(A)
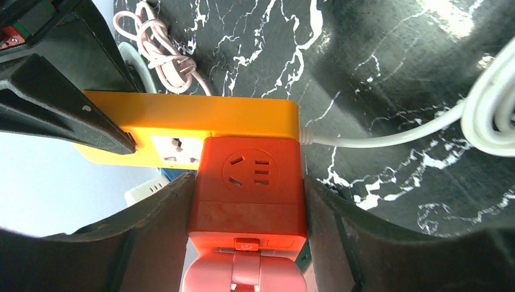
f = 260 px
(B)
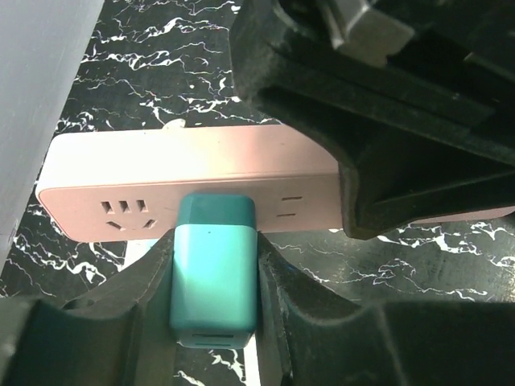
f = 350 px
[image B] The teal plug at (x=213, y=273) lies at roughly 4.0 in from the camera.
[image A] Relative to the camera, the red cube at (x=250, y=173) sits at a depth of 5.5 in.
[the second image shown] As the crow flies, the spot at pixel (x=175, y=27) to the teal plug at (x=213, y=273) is 19.9 in.
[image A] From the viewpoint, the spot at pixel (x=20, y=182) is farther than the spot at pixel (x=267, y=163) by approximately 17.4 in.
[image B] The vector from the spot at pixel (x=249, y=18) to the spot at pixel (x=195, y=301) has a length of 2.9 in.
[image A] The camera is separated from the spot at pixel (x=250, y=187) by 5.3 in.
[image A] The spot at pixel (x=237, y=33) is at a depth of 11.0 in.
